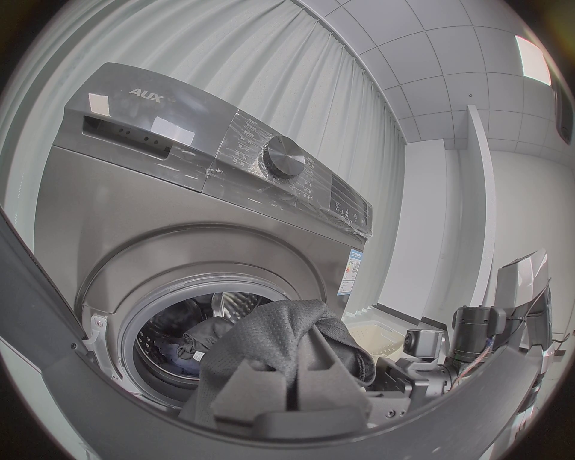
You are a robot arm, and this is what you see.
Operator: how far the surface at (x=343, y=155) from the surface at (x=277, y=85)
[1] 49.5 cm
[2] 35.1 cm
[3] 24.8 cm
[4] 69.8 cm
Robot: 4
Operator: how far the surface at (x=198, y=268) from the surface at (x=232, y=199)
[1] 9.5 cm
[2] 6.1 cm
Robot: 1
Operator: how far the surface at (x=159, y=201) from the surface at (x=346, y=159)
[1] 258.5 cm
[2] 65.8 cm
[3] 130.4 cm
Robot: 3
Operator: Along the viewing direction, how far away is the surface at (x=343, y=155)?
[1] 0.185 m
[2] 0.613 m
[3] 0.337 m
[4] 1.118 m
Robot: 4
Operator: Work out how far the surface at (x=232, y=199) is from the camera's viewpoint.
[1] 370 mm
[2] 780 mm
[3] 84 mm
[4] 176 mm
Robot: 4
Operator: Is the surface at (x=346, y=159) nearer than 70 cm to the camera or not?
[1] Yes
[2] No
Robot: 2
